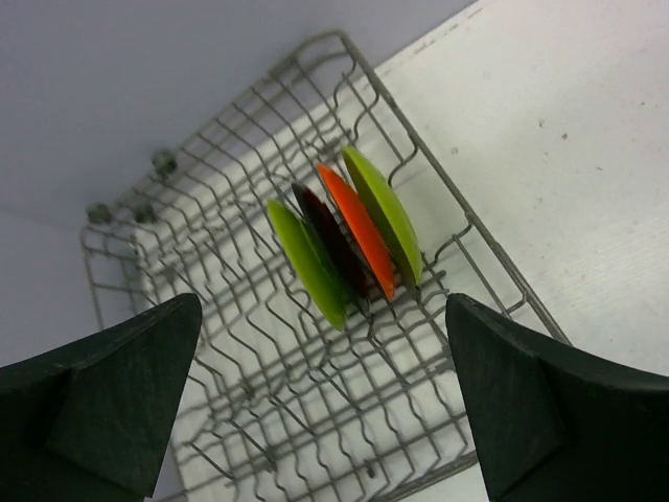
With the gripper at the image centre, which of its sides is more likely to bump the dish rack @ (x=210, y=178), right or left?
left
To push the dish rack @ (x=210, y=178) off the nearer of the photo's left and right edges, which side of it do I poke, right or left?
right
